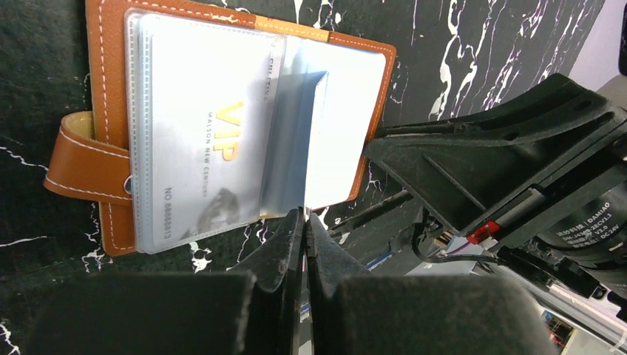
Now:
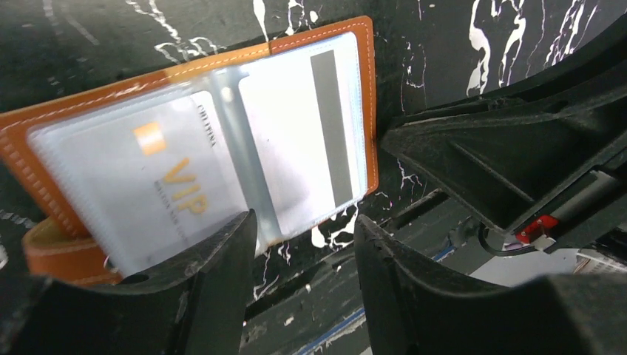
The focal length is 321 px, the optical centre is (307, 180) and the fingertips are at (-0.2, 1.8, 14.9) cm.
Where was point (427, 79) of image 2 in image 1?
[405, 97]
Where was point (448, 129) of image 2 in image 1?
[425, 144]
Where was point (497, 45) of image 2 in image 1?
[456, 82]
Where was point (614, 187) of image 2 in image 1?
[542, 202]
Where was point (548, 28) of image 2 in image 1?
[489, 78]
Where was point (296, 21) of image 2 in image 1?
[324, 18]
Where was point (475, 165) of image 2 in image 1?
[442, 176]
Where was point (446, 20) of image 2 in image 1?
[428, 51]
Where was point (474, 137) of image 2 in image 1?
[444, 153]
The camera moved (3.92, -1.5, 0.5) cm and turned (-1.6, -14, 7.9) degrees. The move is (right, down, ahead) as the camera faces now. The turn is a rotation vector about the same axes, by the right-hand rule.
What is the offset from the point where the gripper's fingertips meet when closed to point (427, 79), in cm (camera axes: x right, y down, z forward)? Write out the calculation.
In image 1: (405, 97)
Lens distortion: small
Corrected for the turn = (405, 97) rotated by (1.6, 14, -7.9) degrees = (485, 57)
Disparity in x = 485 − 427 = 58 px
Pixels from centre = 485 − 307 = 178 px
Depth = (focal length × move right − pixels from centre × move ahead) / disparity = (321 × 3.92 − 178 × 0.5) / 58 = (1258.32 − 89) / 58 = 1169.32 / 58 = 20.2 cm
Right of the camera = (x − centre x) × depth / focal length = (427 − 307) × 20.2 / 321 = 7.6 cm
Down from the camera = (y − centre y) × depth / focal length = (79 − 180) × 20.2 / 321 = -6.4 cm
From the fingertips = (right, down, depth) − fingertips = (7.6, -6.4, 20.2) − (-0.2, 1.8, 14.9) = (7.8, -8.2, 5.3) cm
Would closing now pinch that exact spot? no
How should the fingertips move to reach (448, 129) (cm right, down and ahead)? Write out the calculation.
In image 1: (425, 144)
Lens distortion: small
Corrected for the turn = (425, 144) rotated by (1.6, 14, -7.9) degrees = (518, 105)
Disparity in x = 518 − 448 = 70 px
Pixels from centre = 518 − 307 = 211 px
Depth = (focal length × move right − pixels from centre × move ahead) / disparity = (321 × 3.92 − 211 × 0.5) / 70 = (1258.32 − 105.5) / 70 = 1152.82 / 70 = 16.5 cm
Right of the camera = (x − centre x) × depth / focal length = (448 − 307) × 16.5 / 321 = 7.2 cm
Down from the camera = (y − centre y) × depth / focal length = (129 − 180) × 16.5 / 321 = -2.6 cm
From the fingertips = (right, down, depth) − fingertips = (7.2, -2.6, 16.5) − (-0.2, 1.8, 14.9) = (7.4, -4.4, 1.6) cm
Would closing now pinch that exact spot? no
